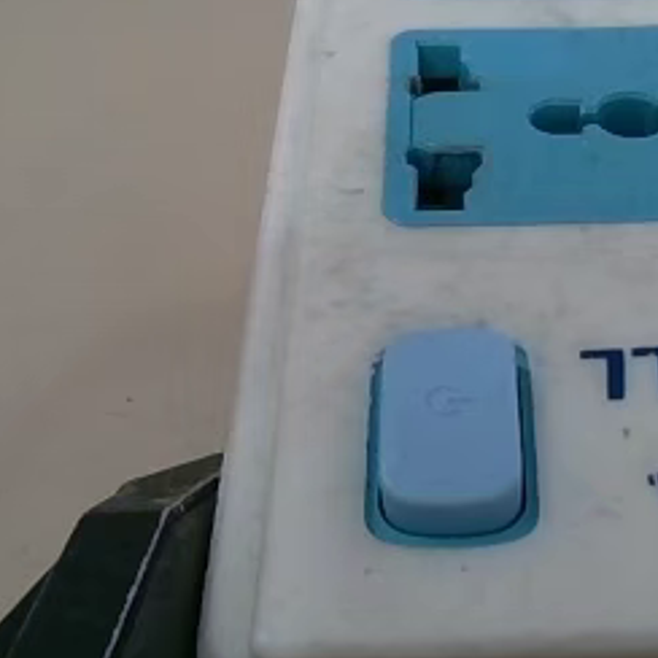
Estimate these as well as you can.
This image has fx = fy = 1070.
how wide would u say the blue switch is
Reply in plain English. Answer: Around 0.011 m, I'd say.
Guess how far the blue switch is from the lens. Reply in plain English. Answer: It's roughly 0.076 m from the lens.
